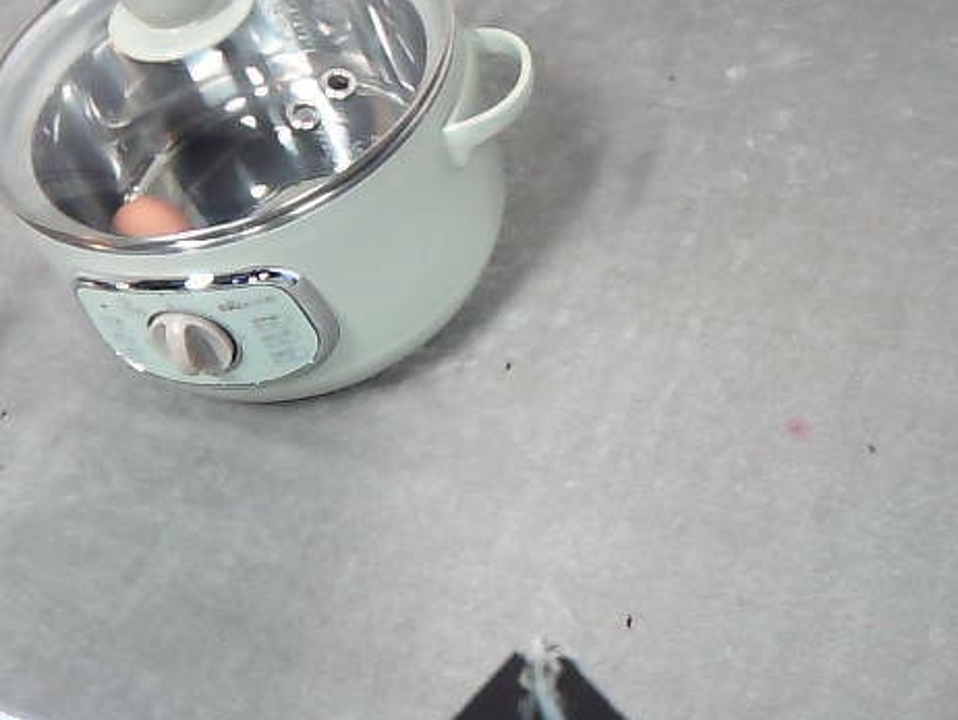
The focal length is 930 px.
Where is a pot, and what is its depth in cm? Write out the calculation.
Location: (280, 268)
Opposite edges: (3, 200), (504, 200)
Span in pixels = 504 - 3 = 501 px
True span ~ 24.0 cm
Distance = focal length * true span / span in pixels = 930 * 24.0 / 501 = 44.6 cm
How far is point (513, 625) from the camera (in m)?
0.441
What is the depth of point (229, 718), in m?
0.439
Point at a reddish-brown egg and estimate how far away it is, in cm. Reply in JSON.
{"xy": [154, 214], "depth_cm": 50.5}
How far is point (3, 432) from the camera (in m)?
0.537
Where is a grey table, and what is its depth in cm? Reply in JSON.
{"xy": [801, 411], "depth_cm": 47.2}
